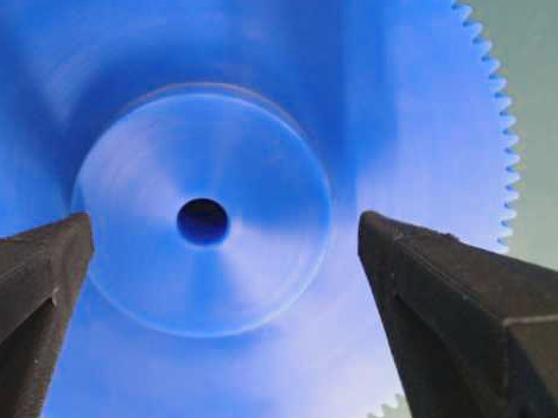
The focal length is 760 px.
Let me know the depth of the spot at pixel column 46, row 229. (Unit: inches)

5.8 inches.

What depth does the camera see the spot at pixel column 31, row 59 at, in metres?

0.179 metres.

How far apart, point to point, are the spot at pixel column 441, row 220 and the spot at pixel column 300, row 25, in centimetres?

6.3 centimetres.

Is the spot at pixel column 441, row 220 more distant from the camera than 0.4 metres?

No.

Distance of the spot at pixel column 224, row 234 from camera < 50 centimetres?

Yes.

